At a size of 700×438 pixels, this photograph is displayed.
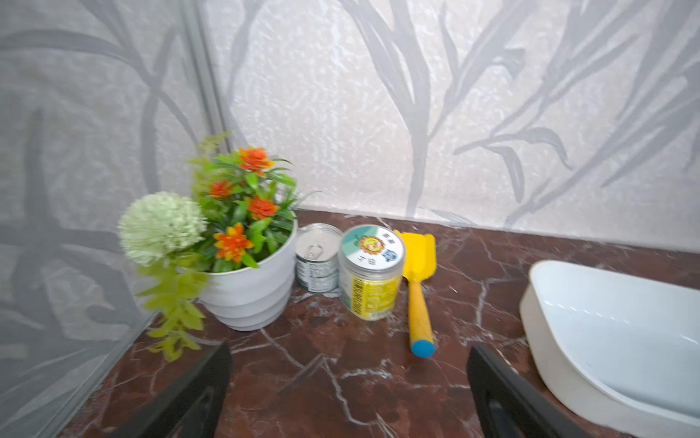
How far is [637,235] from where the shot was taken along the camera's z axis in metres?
0.496

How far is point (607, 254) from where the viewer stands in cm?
44.1

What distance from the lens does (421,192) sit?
1.670 ft

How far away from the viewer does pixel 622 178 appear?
1.462ft

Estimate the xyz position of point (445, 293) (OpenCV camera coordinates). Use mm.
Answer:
(143, 103, 360)

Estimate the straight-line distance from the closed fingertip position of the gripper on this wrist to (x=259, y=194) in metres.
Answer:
0.187

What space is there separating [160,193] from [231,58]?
32.0 cm

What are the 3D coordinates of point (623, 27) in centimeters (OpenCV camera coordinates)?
(38.4, -24.8, 34.2)

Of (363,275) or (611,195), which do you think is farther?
(611,195)

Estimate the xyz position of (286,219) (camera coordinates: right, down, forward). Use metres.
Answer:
(-0.071, 0.002, 0.280)

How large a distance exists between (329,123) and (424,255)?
11.03 inches

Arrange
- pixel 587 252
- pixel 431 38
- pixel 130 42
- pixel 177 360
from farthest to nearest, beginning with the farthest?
pixel 587 252
pixel 431 38
pixel 130 42
pixel 177 360

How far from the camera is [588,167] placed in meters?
0.443

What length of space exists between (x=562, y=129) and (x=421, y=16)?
298mm

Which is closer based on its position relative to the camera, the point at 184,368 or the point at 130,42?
the point at 184,368

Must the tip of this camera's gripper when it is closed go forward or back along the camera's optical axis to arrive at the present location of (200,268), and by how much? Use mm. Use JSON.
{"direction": "forward", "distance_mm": 122}

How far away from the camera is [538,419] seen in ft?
0.199

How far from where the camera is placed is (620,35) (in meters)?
0.345

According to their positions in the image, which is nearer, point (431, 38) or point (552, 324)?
point (552, 324)

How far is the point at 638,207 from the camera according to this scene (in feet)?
1.537

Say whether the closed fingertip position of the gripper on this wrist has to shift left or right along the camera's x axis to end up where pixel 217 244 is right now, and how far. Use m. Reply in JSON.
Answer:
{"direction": "left", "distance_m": 0.121}

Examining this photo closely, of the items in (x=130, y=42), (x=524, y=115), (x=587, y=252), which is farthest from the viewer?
(x=587, y=252)

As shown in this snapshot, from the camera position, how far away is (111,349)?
0.322m

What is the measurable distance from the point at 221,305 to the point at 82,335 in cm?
19.9

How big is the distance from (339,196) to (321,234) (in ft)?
0.622

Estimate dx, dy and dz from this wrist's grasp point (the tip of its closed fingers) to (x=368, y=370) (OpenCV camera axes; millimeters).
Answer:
(22, 108, 177)

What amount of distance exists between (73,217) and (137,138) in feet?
0.396
